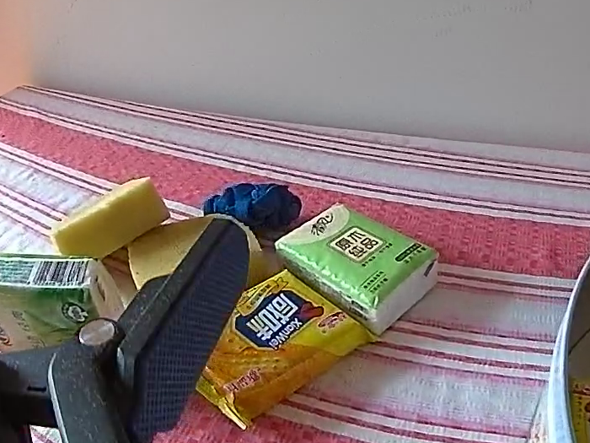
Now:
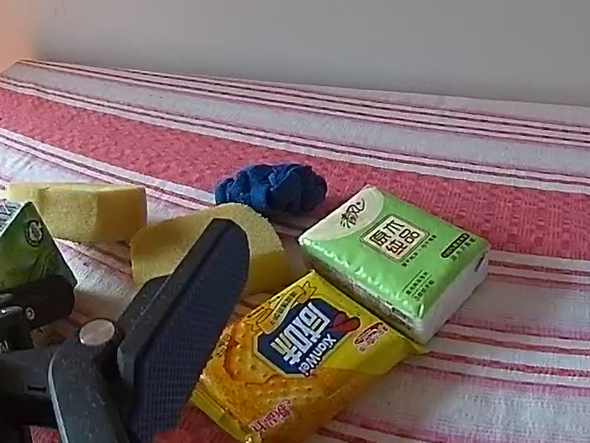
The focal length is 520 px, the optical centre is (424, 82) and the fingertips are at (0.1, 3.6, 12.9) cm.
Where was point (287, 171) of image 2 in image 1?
[267, 189]
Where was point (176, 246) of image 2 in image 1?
[173, 248]
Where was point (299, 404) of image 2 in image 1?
[268, 371]
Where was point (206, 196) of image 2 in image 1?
[194, 210]
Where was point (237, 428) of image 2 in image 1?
[213, 392]
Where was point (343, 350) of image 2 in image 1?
[308, 331]
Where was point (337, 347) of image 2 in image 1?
[303, 328]
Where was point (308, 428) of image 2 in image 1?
[274, 396]
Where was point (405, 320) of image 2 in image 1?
[362, 311]
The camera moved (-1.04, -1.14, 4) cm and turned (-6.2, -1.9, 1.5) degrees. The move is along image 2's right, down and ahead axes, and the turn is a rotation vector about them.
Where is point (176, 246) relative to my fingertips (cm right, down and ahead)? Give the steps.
Match in image 1: (173, 248)
Lens distortion: noticeable, but triangulation still works here
Corrected for the turn = (173, 248) rotated by (6.2, 1.9, -1.5) degrees = (204, 192)
Shift in y = 192 - 246 = -54 px
Pixels from centre = 192 - 82 = 110 px
Depth = (focal length * move down - pixels from centre * move ahead) / shift = (520 * (-1.14) - 110 * 4) / (-54) = (-592.8 - 440) / (-54) = -1032.8 / (-54) = 19.1 cm
Right of the camera ≈ -10.3 cm
Down from the camera ≈ 6.8 cm
From the fingertips = (right, down, depth) - fingertips = (-10.3, 6.8, 19.1) - (0.1, 3.6, 12.9) = (-10.4, 3.2, 6.2) cm
Between the fingers? no
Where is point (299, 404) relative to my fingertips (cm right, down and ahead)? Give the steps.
Match in image 1: (268, 371)
Lens distortion: noticeable, but triangulation still works here
Corrected for the turn = (268, 371) rotated by (6.2, 1.9, -1.5) degrees = (301, 303)
Shift in y = 303 - 404 = -101 px
Pixels from centre = 303 - 82 = 221 px
Depth = (focal length * move down - pixels from centre * move ahead) / shift = (520 * (-1.14) - 221 * 4) / (-101) = (-592.8 - 884) / (-101) = -1476.8 / (-101) = 14.6 cm
Right of the camera ≈ -4.2 cm
Down from the camera ≈ 10.7 cm
From the fingertips = (right, down, depth) - fingertips = (-4.2, 10.7, 14.6) - (0.1, 3.6, 12.9) = (-4.3, 7.1, 1.7) cm
Between the fingers? no
